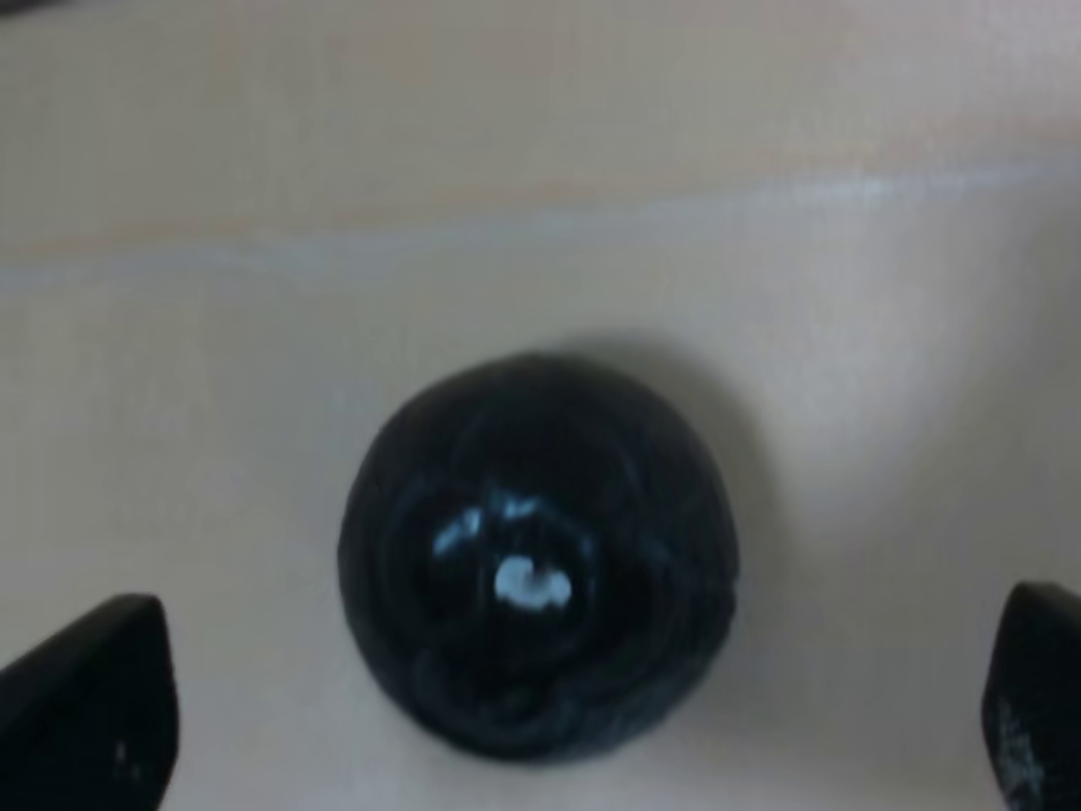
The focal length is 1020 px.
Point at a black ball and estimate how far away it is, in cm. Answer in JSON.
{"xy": [537, 558], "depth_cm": 13.6}
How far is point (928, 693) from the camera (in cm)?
19.6
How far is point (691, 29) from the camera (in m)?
0.185
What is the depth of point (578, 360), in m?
0.191
